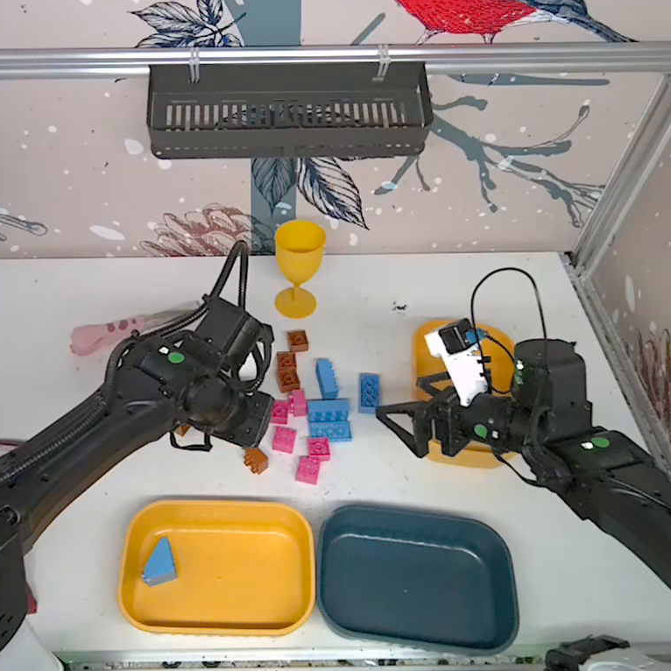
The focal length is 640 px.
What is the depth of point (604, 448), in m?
0.601
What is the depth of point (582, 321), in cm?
116.9
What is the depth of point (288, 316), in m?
1.170
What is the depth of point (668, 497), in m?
0.538
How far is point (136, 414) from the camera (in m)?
0.547
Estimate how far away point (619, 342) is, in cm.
117.9
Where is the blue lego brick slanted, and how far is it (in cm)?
(160, 568), 84.4 cm
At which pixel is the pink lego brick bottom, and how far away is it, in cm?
(307, 471), 94.3 cm
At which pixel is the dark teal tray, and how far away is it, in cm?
(400, 578), 84.6 cm
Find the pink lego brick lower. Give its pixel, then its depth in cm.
(284, 439), 97.6 cm
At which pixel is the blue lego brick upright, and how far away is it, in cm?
(328, 376), 105.6 cm
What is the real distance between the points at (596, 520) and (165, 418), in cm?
40.2
